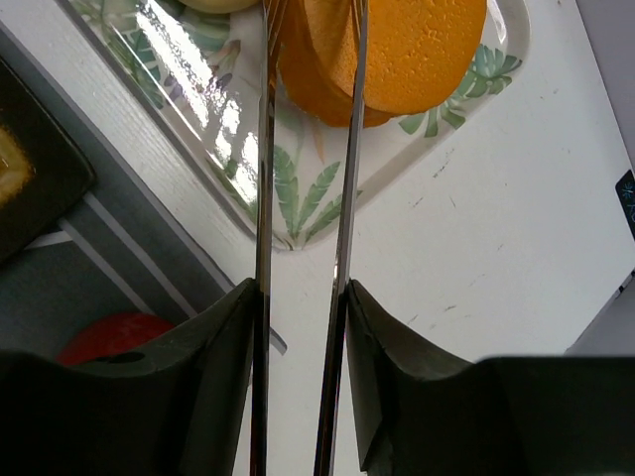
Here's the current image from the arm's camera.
Distance of the orange bread located at (x=417, y=41) relative to point (x=497, y=170)? In millimeters, please. No need to be exact. Number only.

197

I'm trying to figure out if point (x=134, y=240) or point (x=387, y=63) is closer to the camera. Which?

point (x=387, y=63)

